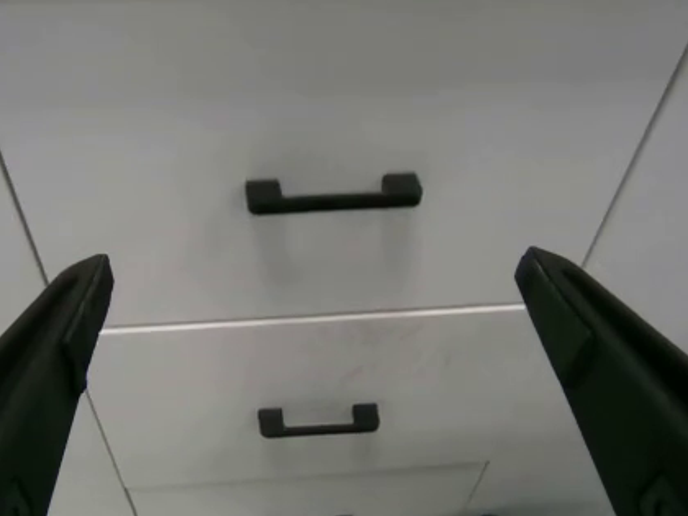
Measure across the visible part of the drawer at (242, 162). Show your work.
Real size ≈ 35.9 cm
Opposite edges: (7, 162), (628, 162)
Apparent size = 628 - 7 = 621 px
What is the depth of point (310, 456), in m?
0.498
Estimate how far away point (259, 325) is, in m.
0.382
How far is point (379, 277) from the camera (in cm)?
36.3
